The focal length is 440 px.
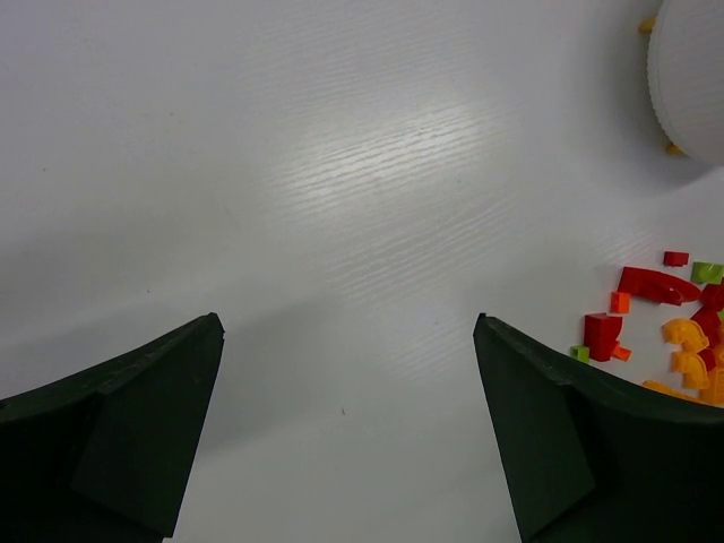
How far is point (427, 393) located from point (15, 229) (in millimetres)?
243

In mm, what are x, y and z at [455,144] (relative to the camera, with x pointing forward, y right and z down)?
(273, 55, -78)

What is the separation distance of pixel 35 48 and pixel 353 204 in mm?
169

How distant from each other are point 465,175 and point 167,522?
0.236m

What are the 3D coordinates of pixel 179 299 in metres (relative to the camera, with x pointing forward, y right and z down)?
(0.236, -0.100, 0.015)

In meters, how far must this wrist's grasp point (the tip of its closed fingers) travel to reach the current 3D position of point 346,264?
0.115

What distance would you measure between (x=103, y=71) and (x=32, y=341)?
137mm

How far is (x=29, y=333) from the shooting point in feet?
0.710

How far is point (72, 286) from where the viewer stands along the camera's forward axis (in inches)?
8.65

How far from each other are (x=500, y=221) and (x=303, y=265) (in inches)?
5.19

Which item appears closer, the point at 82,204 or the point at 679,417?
the point at 679,417

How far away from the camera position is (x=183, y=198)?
0.756ft

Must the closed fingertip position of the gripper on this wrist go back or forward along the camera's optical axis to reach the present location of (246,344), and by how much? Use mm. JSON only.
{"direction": "forward", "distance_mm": 100}

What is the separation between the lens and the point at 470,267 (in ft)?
0.941

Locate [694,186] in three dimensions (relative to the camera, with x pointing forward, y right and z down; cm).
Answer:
(33.8, 25.2, -6.6)

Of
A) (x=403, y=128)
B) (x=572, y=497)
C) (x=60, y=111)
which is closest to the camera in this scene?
(x=572, y=497)

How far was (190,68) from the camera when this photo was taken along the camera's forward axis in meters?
0.224

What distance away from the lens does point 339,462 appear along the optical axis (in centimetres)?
27.5

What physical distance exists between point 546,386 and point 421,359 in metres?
0.194

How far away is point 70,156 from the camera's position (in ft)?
0.699

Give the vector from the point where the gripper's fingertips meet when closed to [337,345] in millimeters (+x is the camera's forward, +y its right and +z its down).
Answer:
(117, -10, 26)

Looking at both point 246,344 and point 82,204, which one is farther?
point 246,344

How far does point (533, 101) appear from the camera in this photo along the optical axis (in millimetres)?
286

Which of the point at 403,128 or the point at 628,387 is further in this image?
the point at 403,128

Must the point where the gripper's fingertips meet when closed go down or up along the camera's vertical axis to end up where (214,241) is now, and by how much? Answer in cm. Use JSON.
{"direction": "up", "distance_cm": 3.4}

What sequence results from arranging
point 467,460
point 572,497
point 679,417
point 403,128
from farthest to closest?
point 467,460 > point 403,128 > point 572,497 > point 679,417

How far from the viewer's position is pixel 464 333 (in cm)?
29.1
